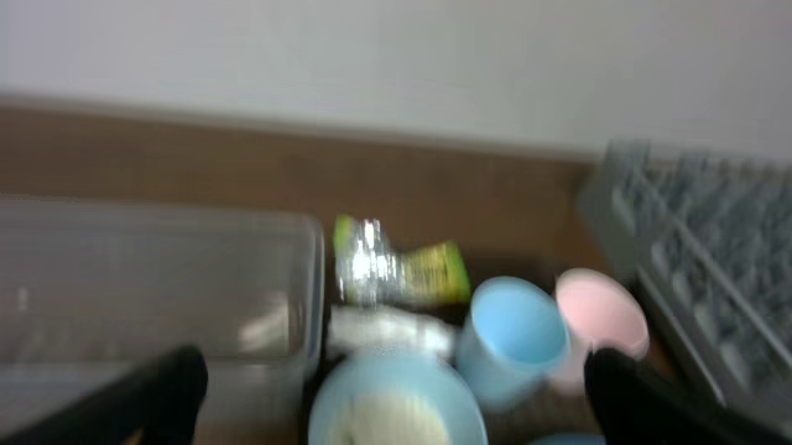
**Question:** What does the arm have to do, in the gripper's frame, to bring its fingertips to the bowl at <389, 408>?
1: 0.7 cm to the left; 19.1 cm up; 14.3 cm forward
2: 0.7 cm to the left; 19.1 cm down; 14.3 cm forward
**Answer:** 2

